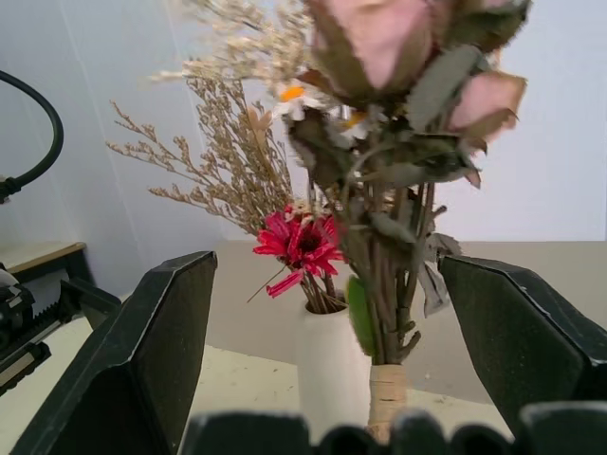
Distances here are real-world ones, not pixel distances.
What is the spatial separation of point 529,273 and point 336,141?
0.281 ft

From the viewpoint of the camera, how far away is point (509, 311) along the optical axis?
0.074 meters

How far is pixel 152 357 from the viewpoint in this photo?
6.2 centimetres

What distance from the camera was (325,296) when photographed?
241mm

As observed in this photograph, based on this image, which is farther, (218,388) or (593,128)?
(593,128)

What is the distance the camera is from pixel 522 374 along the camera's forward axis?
0.071 metres

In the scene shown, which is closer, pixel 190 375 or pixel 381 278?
pixel 190 375

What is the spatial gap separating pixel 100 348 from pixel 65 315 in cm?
17.4

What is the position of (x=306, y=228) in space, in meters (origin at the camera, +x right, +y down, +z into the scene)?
(0.005, 0.001, 0.231)

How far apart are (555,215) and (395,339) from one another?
0.567 meters

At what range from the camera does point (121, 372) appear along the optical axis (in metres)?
0.057

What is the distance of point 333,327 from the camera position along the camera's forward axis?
23.7 centimetres

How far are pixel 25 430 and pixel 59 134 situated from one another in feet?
0.814

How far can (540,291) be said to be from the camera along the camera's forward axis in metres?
0.070

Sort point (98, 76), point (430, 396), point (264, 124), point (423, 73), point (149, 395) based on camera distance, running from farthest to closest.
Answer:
1. point (98, 76)
2. point (430, 396)
3. point (264, 124)
4. point (423, 73)
5. point (149, 395)

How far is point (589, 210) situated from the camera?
22.17 inches

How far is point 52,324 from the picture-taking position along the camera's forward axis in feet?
0.658

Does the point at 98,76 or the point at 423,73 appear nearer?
the point at 423,73

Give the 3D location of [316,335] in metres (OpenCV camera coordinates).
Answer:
(0.011, 0.069, 0.242)

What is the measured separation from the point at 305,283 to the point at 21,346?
155 millimetres

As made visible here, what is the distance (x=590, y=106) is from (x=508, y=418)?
61.7cm

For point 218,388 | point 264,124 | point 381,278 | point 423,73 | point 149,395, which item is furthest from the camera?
point 218,388

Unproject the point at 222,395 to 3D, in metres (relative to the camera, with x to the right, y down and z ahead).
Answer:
(-0.083, 0.183, 0.405)
